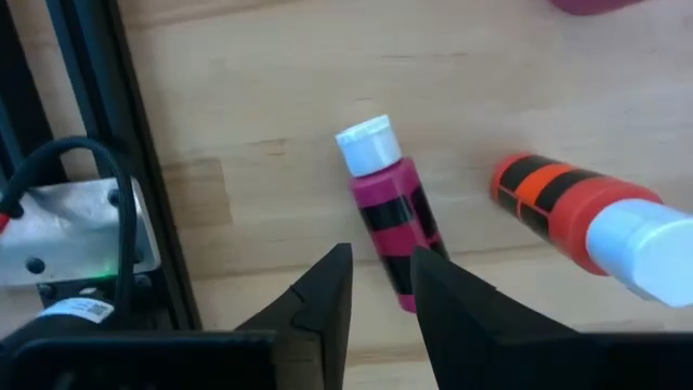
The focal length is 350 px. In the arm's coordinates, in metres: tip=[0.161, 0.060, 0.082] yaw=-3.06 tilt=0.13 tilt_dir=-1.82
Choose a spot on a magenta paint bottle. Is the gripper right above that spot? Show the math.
Magenta paint bottle: pixel (388, 193)
Where the gripper would land: (366, 211)
Offset right in the image ≈ 0.010 m
Offset up in the image ≈ 0.009 m
Image right, in the arm's axes = (cos(yaw), sin(yaw)) = (cos(-3.06), sin(-3.06)) = (-0.997, -0.082)
Image up, in the arm's axes = (-sin(yaw), cos(yaw)) = (0.082, -0.997)
Move = offset right × image right + offset up × image up = 0.010 × (-0.997, -0.082) + 0.009 × (0.082, -0.997) = (-0.009, -0.010) m
Goal = tip + move = (0.161, 0.060) + (-0.009, -0.010) = (0.152, 0.050) m
Distance to move = √((-0.009)² + (-0.010)²) = 0.013 m
Lined up (within 0.02 m)? 0.013 < 0.02, so yes
